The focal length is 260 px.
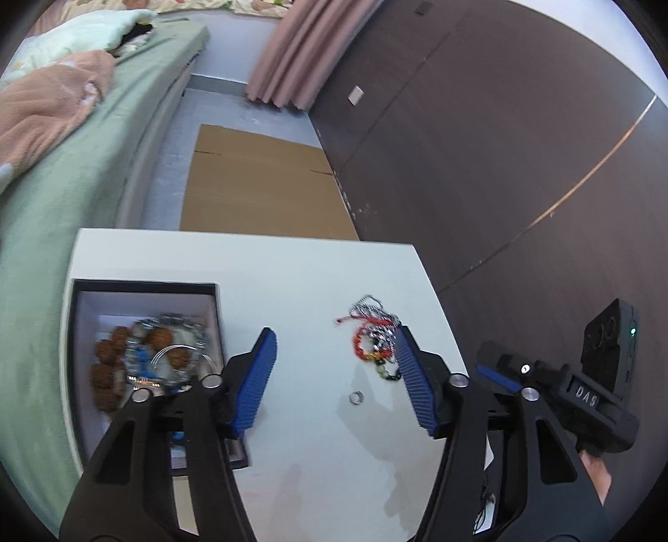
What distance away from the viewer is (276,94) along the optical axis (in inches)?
49.40

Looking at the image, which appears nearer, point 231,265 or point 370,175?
point 231,265

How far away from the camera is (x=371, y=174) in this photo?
101.8cm

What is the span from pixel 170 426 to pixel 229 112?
4.958 ft

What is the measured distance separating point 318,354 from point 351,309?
0.066 metres

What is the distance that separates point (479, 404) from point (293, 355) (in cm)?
17.7

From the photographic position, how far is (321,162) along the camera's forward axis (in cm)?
126.9

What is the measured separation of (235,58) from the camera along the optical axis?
3.436 ft

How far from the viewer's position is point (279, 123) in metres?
1.304

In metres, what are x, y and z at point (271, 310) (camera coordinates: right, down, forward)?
(-0.057, 0.039, 0.228)

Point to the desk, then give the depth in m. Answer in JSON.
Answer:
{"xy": [292, 271], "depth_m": 0.263}

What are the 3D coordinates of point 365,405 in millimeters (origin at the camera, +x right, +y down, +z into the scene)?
(30, 133, 221)

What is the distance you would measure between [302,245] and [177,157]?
891mm

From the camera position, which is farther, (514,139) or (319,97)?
(319,97)

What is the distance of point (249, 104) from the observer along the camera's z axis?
1.284m

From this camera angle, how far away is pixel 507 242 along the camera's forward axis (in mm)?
562

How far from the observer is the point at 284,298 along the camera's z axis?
0.795 ft

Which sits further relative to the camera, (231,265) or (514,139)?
(514,139)
